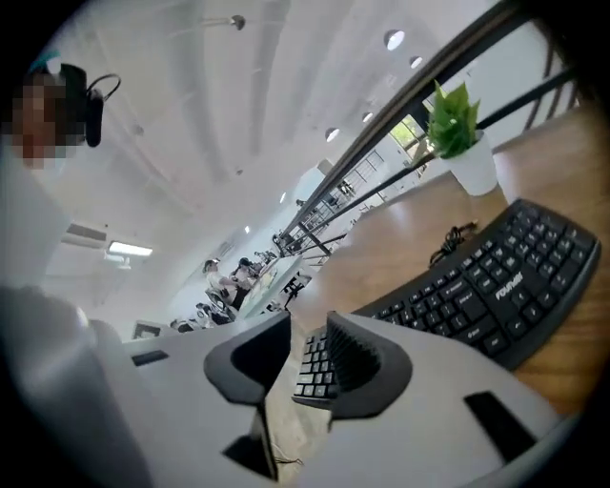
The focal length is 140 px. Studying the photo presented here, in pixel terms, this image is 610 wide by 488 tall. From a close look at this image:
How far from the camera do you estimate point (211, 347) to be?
0.174 ft

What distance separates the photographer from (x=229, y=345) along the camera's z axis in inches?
2.27

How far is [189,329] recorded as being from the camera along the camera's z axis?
97.58 inches

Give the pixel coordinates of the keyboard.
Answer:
(477, 291)
